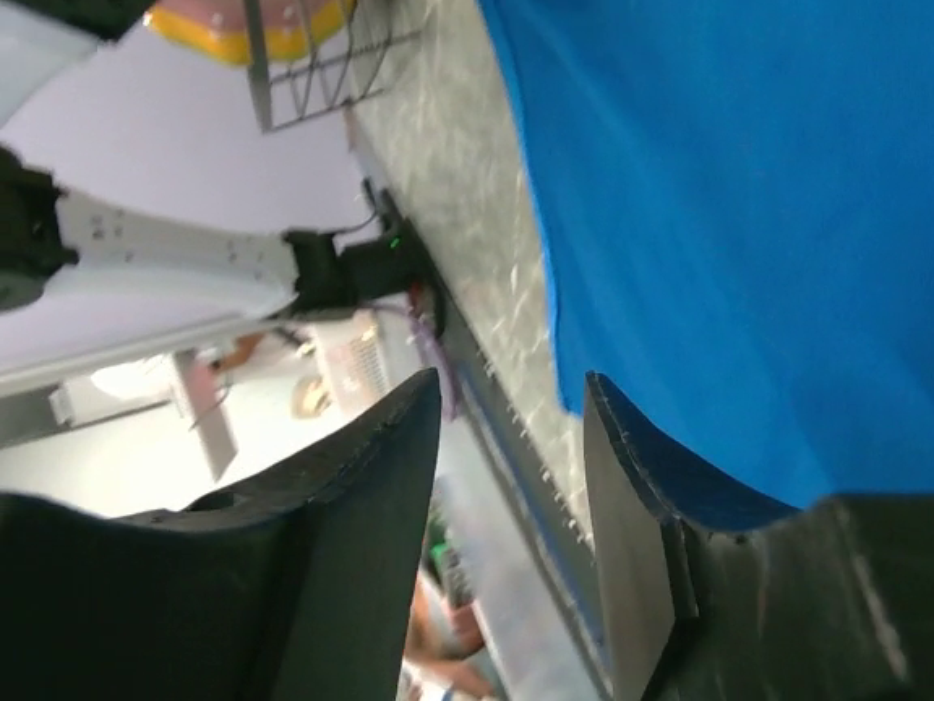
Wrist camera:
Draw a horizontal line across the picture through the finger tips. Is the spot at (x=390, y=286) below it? no
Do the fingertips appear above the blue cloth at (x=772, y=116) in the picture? no
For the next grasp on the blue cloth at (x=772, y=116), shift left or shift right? right
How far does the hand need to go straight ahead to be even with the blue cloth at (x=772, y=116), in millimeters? 63
